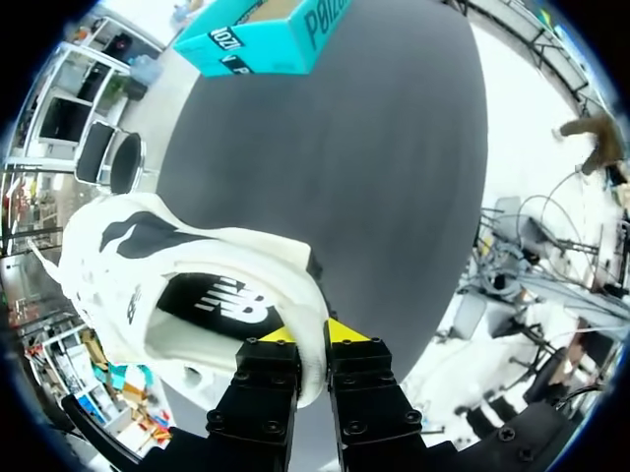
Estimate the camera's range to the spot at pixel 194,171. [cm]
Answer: 37.5 cm
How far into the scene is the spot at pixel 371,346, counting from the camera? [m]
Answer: 0.081 m
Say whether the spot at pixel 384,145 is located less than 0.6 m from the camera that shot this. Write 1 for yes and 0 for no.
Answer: 1
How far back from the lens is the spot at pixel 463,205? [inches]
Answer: 12.1 in
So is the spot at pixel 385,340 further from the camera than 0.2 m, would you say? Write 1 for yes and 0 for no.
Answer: 1
